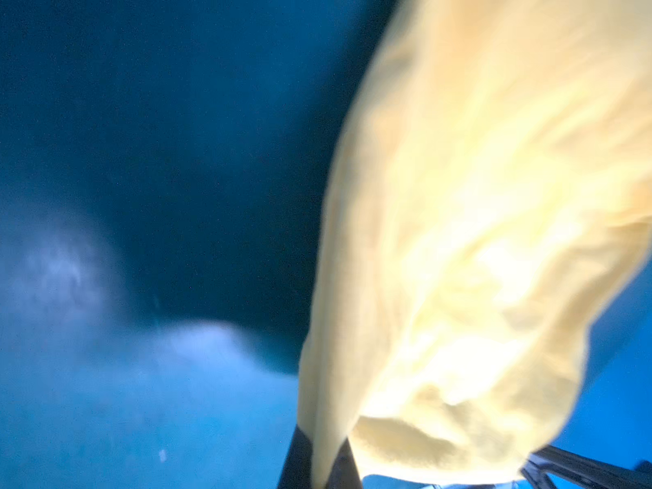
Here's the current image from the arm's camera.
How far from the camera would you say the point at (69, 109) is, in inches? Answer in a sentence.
Along the camera's viewing axis, the point at (69, 109) is 2.4 inches out.

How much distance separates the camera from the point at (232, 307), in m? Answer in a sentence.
In this image, the depth of the point at (232, 307) is roughly 0.101 metres.

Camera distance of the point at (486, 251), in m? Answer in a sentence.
The point at (486, 251) sits 0.131 metres from the camera.

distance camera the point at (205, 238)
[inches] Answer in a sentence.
From the lens, the point at (205, 238) is about 3.4 inches away.

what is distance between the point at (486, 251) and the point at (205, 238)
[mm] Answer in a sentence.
In the real scene, the point at (486, 251) and the point at (205, 238) are separated by 122 millimetres, point to point.

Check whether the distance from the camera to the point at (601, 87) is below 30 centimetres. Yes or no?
yes

